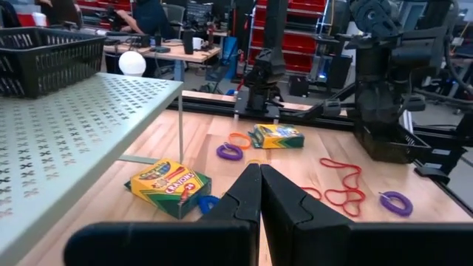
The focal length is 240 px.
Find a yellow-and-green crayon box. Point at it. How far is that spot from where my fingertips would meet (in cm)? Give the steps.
Where the fingertips would meet: pixel (260, 177), depth ≈ 11.0 cm
Yellow-and-green crayon box: pixel (168, 185), depth ≈ 34.0 cm
Forward = object depth - fingertip depth = 34.0 - 11.0 = 23.0 cm
Right of the fingertips ≈ -11.0 cm
Down from the fingertips ≈ 5.2 cm
Total distance = √(forward² + right² + down²) = √(23.0² + (-11.0)² + 5.2²) = 26.0 cm
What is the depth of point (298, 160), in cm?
49.0
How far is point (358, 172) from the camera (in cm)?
47.0
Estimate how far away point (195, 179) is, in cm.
35.6
